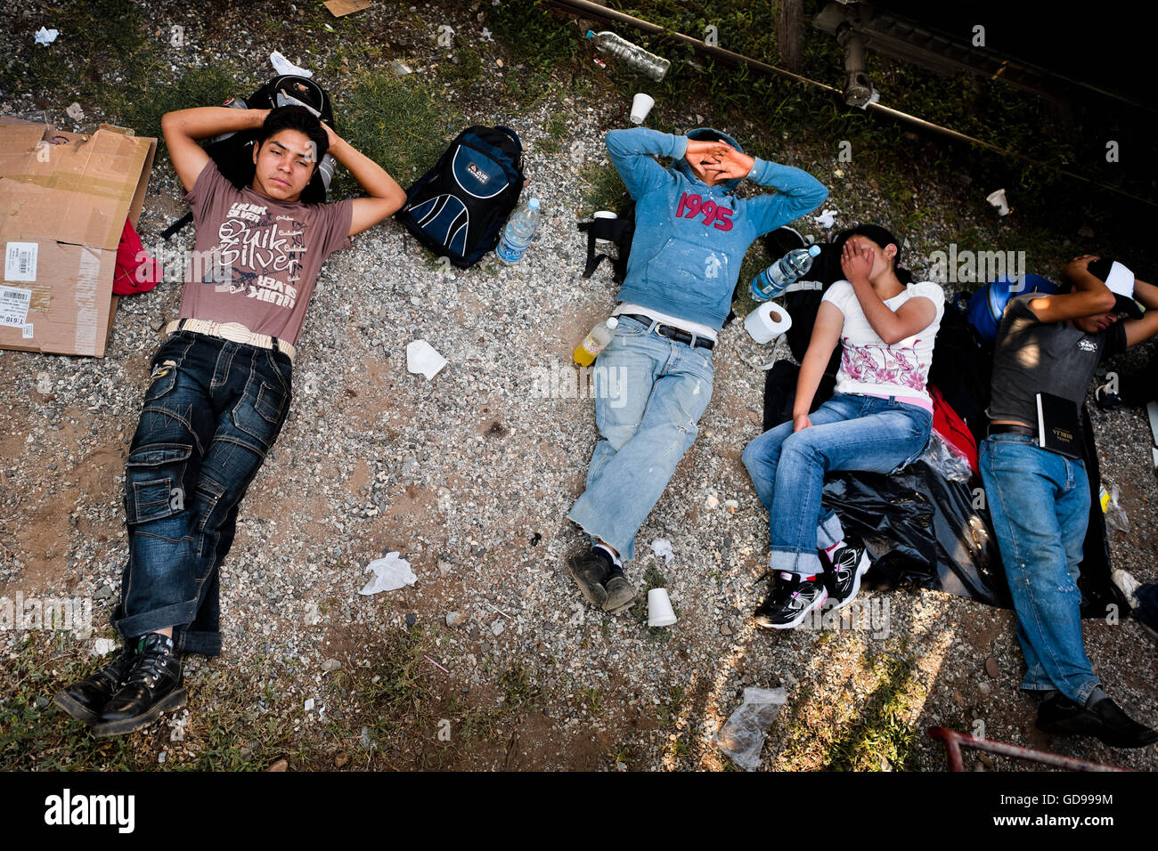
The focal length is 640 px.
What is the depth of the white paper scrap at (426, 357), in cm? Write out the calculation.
Endpoints: (407, 344), (437, 373)
Actual size ≈ 24.4 cm
Size in the image = √((437 − 407)² + (373 − 344)²) = 42 px
Depth = focal length × actual size / size in the image = 640 × 24.4 / 42 = 371.8 cm
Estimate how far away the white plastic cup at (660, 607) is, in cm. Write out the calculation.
Endpoints: (662, 587), (662, 627)
Actual size ≈ 22.7 cm
Size in the image = 627 − 587 = 40 px
Depth = focal length × actual size / size in the image = 640 × 22.7 / 40 = 363.2 cm
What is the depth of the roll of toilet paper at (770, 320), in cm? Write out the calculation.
Endpoints: (749, 335), (785, 309)
Actual size ≈ 28.8 cm
Size in the image = √((785 − 749)² + (335 − 309)²) = 44 px
Depth = focal length × actual size / size in the image = 640 × 28.8 / 44 = 418.9 cm
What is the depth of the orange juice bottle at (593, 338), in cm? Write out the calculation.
Endpoints: (616, 316), (577, 364)
Actual size ≈ 37.4 cm
Size in the image = √((616 − 577)² + (364 − 316)²) = 62 px
Depth = focal length × actual size / size in the image = 640 × 37.4 / 62 = 386.1 cm
